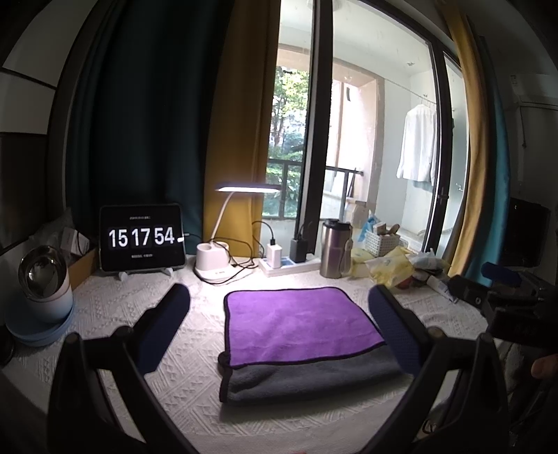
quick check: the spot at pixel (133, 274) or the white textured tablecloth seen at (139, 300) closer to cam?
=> The white textured tablecloth seen at (139, 300) is nearer the lens.
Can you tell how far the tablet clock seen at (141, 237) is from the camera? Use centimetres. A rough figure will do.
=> The tablet clock seen at (141, 237) sits about 49 cm away.
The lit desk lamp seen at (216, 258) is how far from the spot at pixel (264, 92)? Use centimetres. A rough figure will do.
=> roughly 46 cm
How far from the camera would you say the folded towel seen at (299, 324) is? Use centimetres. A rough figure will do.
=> That's 38 cm.
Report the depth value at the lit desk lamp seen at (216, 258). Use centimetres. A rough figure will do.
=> About 55 cm from the camera.
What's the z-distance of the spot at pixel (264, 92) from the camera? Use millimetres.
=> Depth: 487 mm.
